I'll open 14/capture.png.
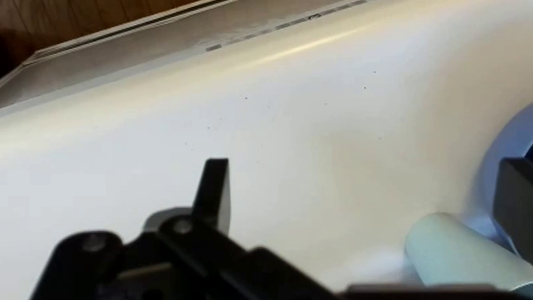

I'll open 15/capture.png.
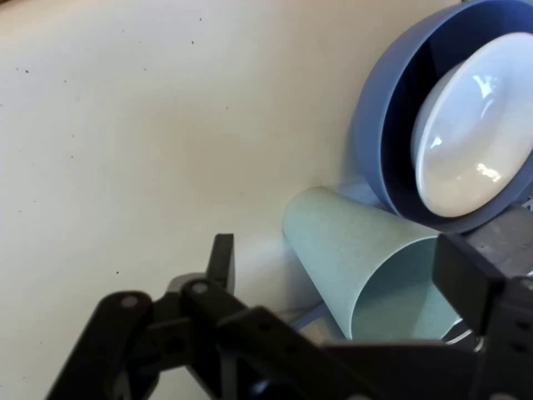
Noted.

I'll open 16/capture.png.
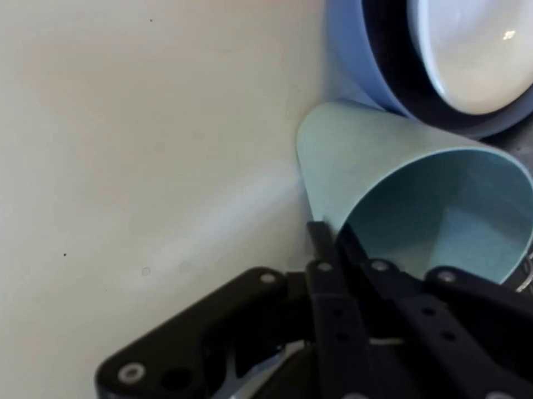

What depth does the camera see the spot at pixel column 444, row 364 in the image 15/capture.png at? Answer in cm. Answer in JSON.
{"value_cm": 9.0}
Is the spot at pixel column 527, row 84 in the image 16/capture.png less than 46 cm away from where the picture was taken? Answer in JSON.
{"value": true}
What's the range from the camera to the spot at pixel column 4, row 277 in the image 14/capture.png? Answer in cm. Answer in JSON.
{"value_cm": 39.5}
